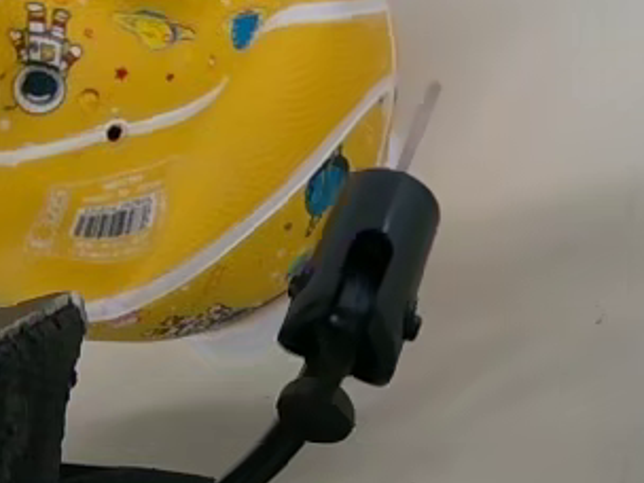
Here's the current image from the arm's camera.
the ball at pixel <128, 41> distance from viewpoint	25.2 centimeters.
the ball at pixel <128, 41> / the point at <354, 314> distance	16.8 centimeters.
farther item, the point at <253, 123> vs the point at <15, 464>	The point at <253, 123>.
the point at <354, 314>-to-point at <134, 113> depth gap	13.8 centimeters.
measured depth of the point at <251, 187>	22.7 centimeters.
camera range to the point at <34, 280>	23.9 centimeters.
